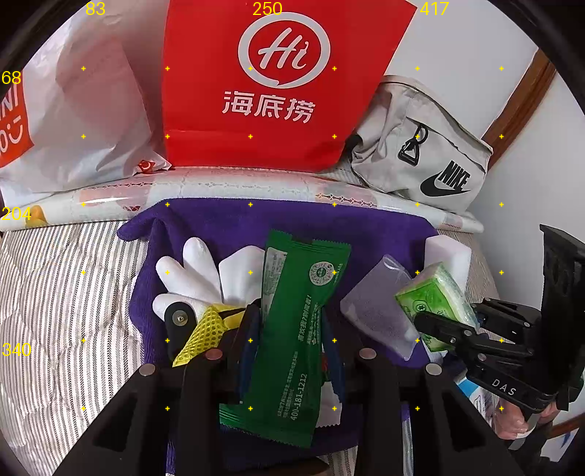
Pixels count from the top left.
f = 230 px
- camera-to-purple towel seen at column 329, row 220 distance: 226 mm.
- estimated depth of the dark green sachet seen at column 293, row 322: 122 mm.
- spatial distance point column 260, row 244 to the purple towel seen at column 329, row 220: 76 mm.
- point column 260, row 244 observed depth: 203 mm.
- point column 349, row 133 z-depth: 247 mm.
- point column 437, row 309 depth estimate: 145 mm.
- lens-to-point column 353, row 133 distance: 272 mm.
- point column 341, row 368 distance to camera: 73 mm.
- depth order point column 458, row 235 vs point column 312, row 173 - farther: Point column 458, row 235.
